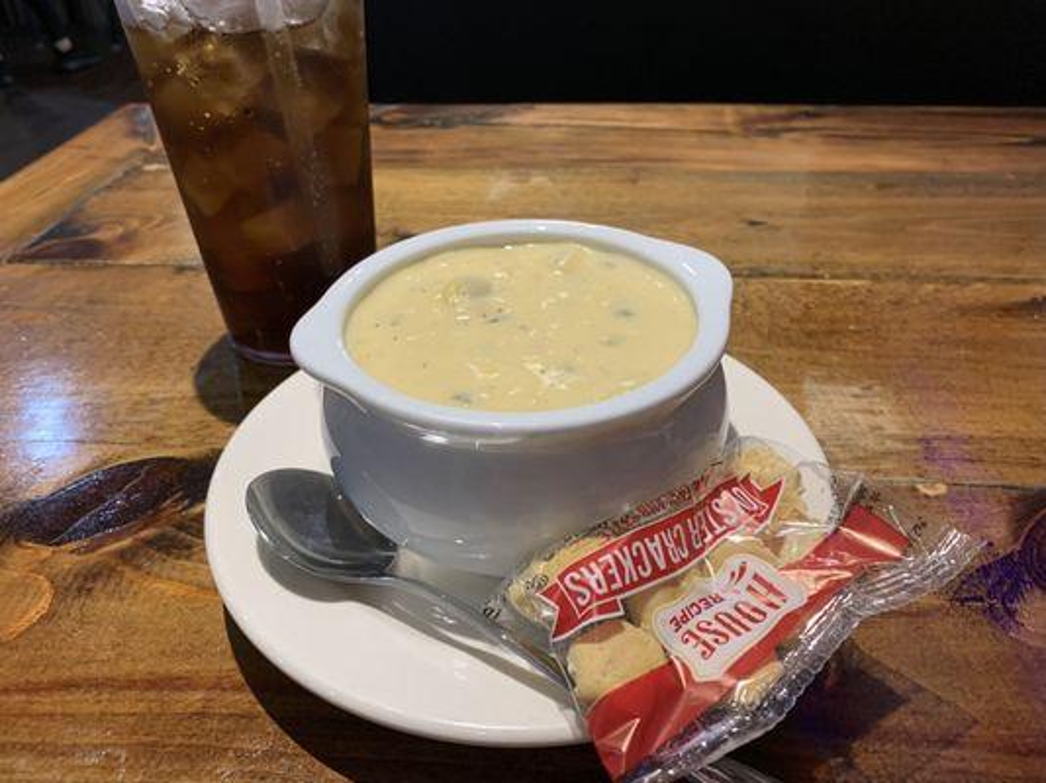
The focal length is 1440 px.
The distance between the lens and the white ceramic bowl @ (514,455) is 36.9 centimetres.
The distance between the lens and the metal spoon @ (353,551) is 40.0 centimetres.
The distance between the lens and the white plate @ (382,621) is 38.2 centimetres.
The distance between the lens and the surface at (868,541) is 37.8 centimetres.
